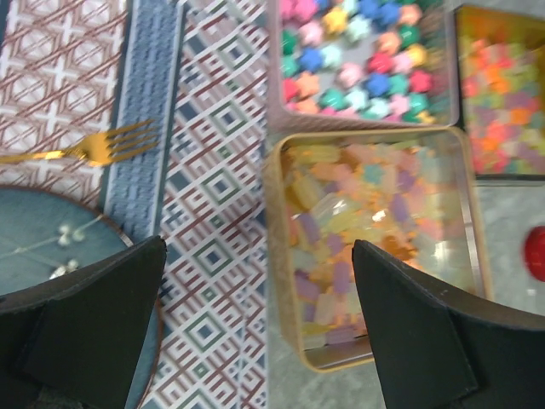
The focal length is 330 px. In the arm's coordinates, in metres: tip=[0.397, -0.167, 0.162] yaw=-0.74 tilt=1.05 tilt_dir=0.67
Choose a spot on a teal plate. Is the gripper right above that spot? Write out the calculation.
Teal plate: pixel (49, 233)
Spot straight below the gripper: (222, 249)
Offset right in the image ≈ -0.128 m
Offset up in the image ≈ 0.009 m
Image right, in the arm's axes = (cos(yaw), sin(yaw)) = (cos(-0.74), sin(-0.74)) = (0.738, -0.674)
Image up, in the arm's axes = (-sin(yaw), cos(yaw)) = (0.674, 0.738)
Move = offset right × image right + offset up × image up = -0.128 × (0.738, -0.674) + 0.009 × (0.674, 0.738) = (-0.088, 0.093) m
Goal = tip + move = (0.397, -0.167) + (-0.088, 0.093) = (0.309, -0.074) m
Distance to move = √((-0.088)² + 0.093²) = 0.128 m
Lined up (within 0.02 m)? 0.128 ≥ 0.02, so no
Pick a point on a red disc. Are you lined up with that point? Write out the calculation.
Red disc: pixel (534, 246)
Spot straight below the gripper: (222, 249)
Offset right in the image ≈ 0.349 m
Offset up in the image ≈ 0.007 m
Image right, in the arm's axes = (cos(yaw), sin(yaw)) = (cos(-0.74), sin(-0.74)) = (0.738, -0.674)
Image up, in the arm's axes = (-sin(yaw), cos(yaw)) = (0.674, 0.738)
Move = offset right × image right + offset up × image up = 0.349 × (0.738, -0.674) + 0.007 × (0.674, 0.738) = (0.262, -0.230) m
Goal = tip + move = (0.397, -0.167) + (0.262, -0.230) = (0.659, -0.397) m
Distance to move = √(0.262² + (-0.230)²) = 0.349 m
Lined up (within 0.02 m)? 0.349 ≥ 0.02, so no
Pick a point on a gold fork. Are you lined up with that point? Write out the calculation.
Gold fork: pixel (116, 145)
Spot straight below the gripper: (222, 249)
Offset right in the image ≈ -0.090 m
Offset up in the image ≈ 0.083 m
Image right, in the arm's axes = (cos(yaw), sin(yaw)) = (cos(-0.74), sin(-0.74)) = (0.738, -0.674)
Image up, in the arm's axes = (-sin(yaw), cos(yaw)) = (0.674, 0.738)
Move = offset right × image right + offset up × image up = -0.090 × (0.738, -0.674) + 0.083 × (0.674, 0.738) = (-0.010, 0.122) m
Goal = tip + move = (0.397, -0.167) + (-0.010, 0.122) = (0.387, -0.045) m
Distance to move = √((-0.010)² + 0.122²) = 0.122 m
Lined up (within 0.02 m)? 0.122 ≥ 0.02, so no
